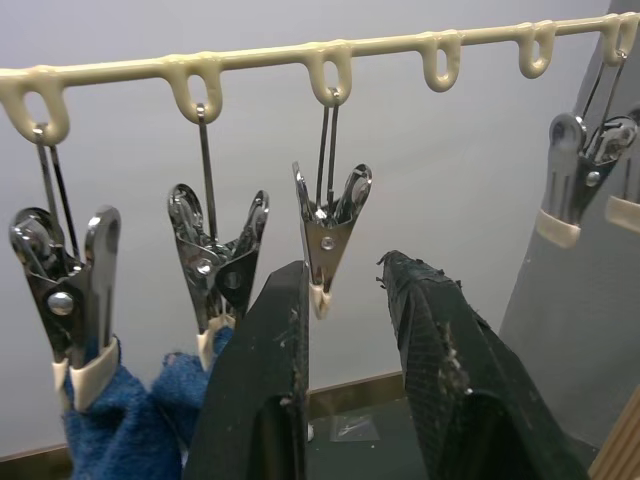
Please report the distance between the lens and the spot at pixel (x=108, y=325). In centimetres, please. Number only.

16.3

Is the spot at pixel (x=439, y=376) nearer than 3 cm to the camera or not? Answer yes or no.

no

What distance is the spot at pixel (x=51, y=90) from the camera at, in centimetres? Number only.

14.1

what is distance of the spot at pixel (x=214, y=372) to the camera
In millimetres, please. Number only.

65

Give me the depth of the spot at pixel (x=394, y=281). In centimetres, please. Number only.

9.3

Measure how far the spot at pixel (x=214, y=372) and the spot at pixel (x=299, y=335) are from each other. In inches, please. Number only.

0.6

